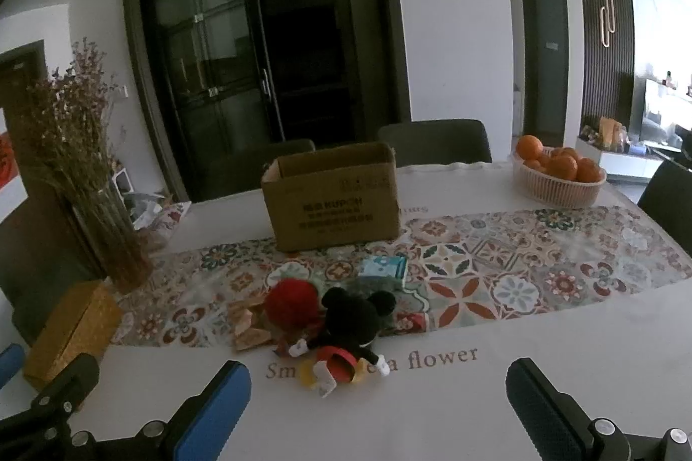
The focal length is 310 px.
the black mouse plush toy seen at <352, 326> camera depth ... 0.35 m.
the cardboard box seen at <332, 197> camera depth ... 0.51 m.
the red fuzzy ball seen at <293, 301> camera depth ... 0.39 m.
width of the red fuzzy ball seen at <293, 301> ... 0.08 m.
the cardboard box seen at <332, 197> width ... 0.23 m.
